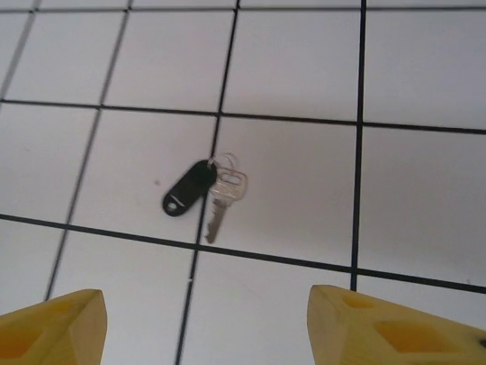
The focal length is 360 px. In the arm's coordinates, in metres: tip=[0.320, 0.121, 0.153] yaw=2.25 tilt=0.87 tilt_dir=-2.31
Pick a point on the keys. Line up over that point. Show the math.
Keys: pixel (196, 180)
Where the gripper would land: (245, 315)
Gap right in the picture ≈ -0.029 m
Gap up in the picture ≈ 0.089 m
Picture right, in the arm's axes = (cos(yaw), sin(yaw)) = (cos(2.25), sin(2.25)) = (-0.628, 0.778)
Picture up, in the arm's axes = (-sin(yaw), cos(yaw)) = (-0.778, -0.628)
Move = gap right * picture right + gap up * picture up = -0.029 * (-0.628, 0.778) + 0.089 * (-0.778, -0.628) = (-0.051, -0.078) m
Target = tip + move = (0.320, 0.121) + (-0.051, -0.078) = (0.269, 0.043) m
Distance to move = sqrt((-0.051)^2 + (-0.078)^2) = 0.093 m
Lined up already (within 0.02 m)? 0.093 >= 0.02, so no
